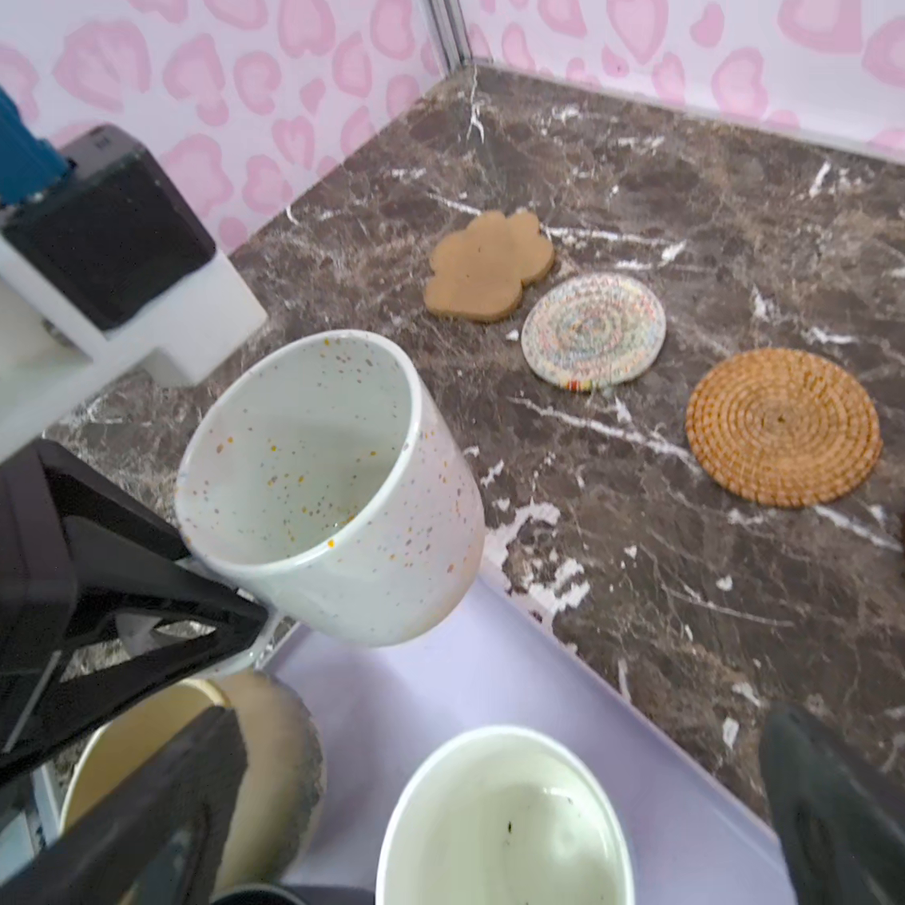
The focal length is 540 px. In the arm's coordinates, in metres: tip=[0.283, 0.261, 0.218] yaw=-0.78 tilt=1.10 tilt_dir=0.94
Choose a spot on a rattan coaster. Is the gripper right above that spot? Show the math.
Rattan coaster: pixel (783, 428)
Where the gripper would land: (577, 775)
Gap right in the picture ≈ 0.128 m
Gap up in the picture ≈ 0.173 m
Picture right, in the arm's axes = (cos(yaw), sin(yaw)) = (cos(-0.78), sin(-0.78)) = (0.711, -0.703)
Picture up, in the arm's axes = (-sin(yaw), cos(yaw)) = (0.703, 0.711)
Move = gap right · picture right + gap up · picture up = 0.128 · (0.711, -0.703) + 0.173 · (0.703, 0.711) = (0.213, 0.033) m
Goal = tip + move = (0.283, 0.261) + (0.213, 0.033) = (0.496, 0.294) m
Length of the move = √(0.213² + 0.033²) = 0.216 m
Lined up (within 0.02 m)? 0.216 ≥ 0.02, so no
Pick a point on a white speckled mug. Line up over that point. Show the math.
White speckled mug: pixel (333, 486)
Where the gripper would land: (577, 775)
Gap right in the picture ≈ -0.102 m
Gap up in the picture ≈ 0.110 m
Picture right, in the arm's axes = (cos(yaw), sin(yaw)) = (cos(-0.78), sin(-0.78)) = (0.711, -0.703)
Picture up, in the arm's axes = (-sin(yaw), cos(yaw)) = (0.703, 0.711)
Move = gap right · picture right + gap up · picture up = -0.102 · (0.711, -0.703) + 0.110 · (0.703, 0.711) = (0.005, 0.150) m
Goal = tip + move = (0.283, 0.261) + (0.005, 0.150) = (0.288, 0.411) m
Length of the move = √(0.005² + 0.150²) = 0.150 m
Lined up to begin with (within 0.02 m)? 0.150 ≥ 0.02, so no
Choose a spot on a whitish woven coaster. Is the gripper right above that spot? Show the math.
Whitish woven coaster: pixel (593, 328)
Where the gripper would land: (577, 775)
Gap right in the picture ≈ 0.023 m
Gap up in the picture ≈ 0.274 m
Picture right, in the arm's axes = (cos(yaw), sin(yaw)) = (cos(-0.78), sin(-0.78)) = (0.711, -0.703)
Picture up, in the arm's axes = (-sin(yaw), cos(yaw)) = (0.703, 0.711)
Move = gap right · picture right + gap up · picture up = 0.023 · (0.711, -0.703) + 0.274 · (0.703, 0.711) = (0.209, 0.179) m
Goal = tip + move = (0.283, 0.261) + (0.209, 0.179) = (0.492, 0.440) m
Length of the move = √(0.209² + 0.179²) = 0.275 m
Lined up (within 0.02 m)? 0.275 ≥ 0.02, so no
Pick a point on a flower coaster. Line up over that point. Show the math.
Flower coaster: pixel (487, 267)
Where the gripper would land: (577, 775)
Gap right in the picture ≈ -0.060 m
Gap up in the picture ≈ 0.363 m
Picture right, in the arm's axes = (cos(yaw), sin(yaw)) = (cos(-0.78), sin(-0.78)) = (0.711, -0.703)
Picture up, in the arm's axes = (-sin(yaw), cos(yaw)) = (0.703, 0.711)
Move = gap right · picture right + gap up · picture up = -0.060 · (0.711, -0.703) + 0.363 · (0.703, 0.711) = (0.213, 0.300) m
Goal = tip + move = (0.283, 0.261) + (0.213, 0.300) = (0.496, 0.561) m
Length of the move = √(0.213² + 0.300²) = 0.368 m
Lined up to begin with (within 0.02 m)? 0.368 ≥ 0.02, so no
